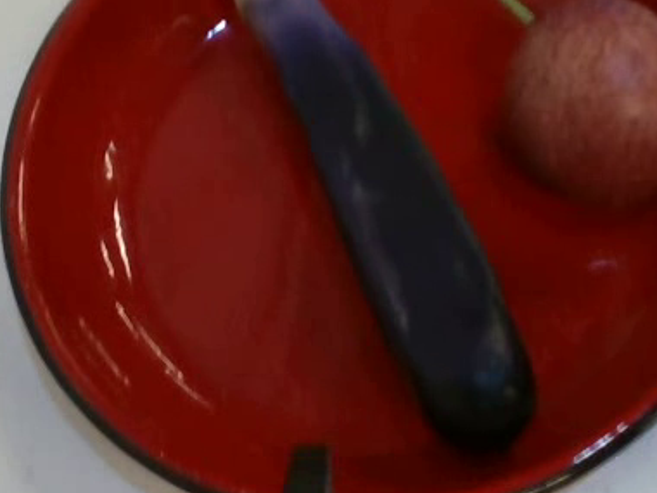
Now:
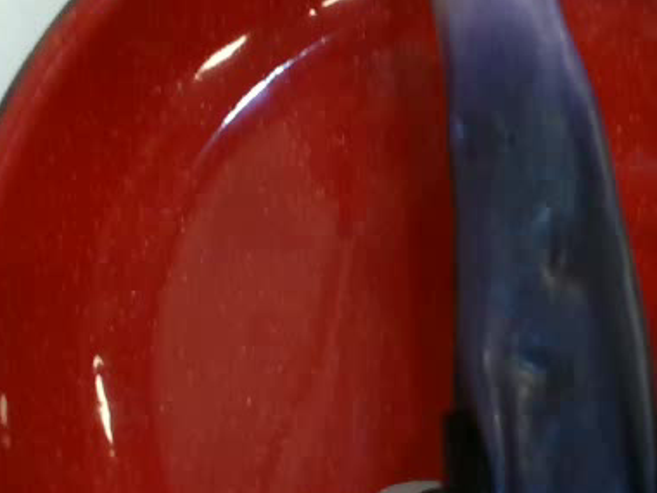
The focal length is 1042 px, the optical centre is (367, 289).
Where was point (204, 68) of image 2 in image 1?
[172, 28]
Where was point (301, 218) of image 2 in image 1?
[235, 121]
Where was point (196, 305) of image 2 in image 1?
[166, 174]
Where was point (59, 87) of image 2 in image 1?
[80, 31]
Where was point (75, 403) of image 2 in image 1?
[88, 229]
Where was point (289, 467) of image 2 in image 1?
[225, 268]
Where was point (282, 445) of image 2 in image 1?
[220, 255]
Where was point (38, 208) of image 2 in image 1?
[66, 106]
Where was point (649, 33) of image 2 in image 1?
[457, 3]
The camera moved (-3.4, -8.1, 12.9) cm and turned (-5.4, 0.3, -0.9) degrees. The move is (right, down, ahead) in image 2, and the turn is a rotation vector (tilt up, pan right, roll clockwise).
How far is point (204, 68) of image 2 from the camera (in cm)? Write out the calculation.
Match in image 1: (172, 28)
Lens distortion: small
Without the rotation = (172, 28) rotated by (5.4, -0.3, 0.9) degrees = (166, -83)
Disparity in y = -83 - 68 = -151 px
Pixels from centre = -83 - 289 = -372 px
Depth = (focal length × move down - pixels from centre × move ahead) / disparity = (1042 × (-8.1) - (-372) × 12.9) / (-151) = (-8440.2 - (-4798.8)) / (-151) = -3641.4 / (-151) = 24.1 cm
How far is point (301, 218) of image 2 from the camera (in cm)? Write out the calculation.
Match in image 1: (235, 121)
Lens distortion: small
Without the rotation = (235, 121) rotated by (5.4, -0.3, 0.9) degrees = (230, 16)
Disparity in y = 16 - 218 = -202 px
Pixels from centre = 16 - 289 = -273 px
Depth = (focal length × move down - pixels from centre × move ahead) / disparity = (1042 × (-8.1) - (-273) × 12.9) / (-202) = (-8440.2 - (-3521.7)) / (-202) = -4918.5 / (-202) = 24.3 cm
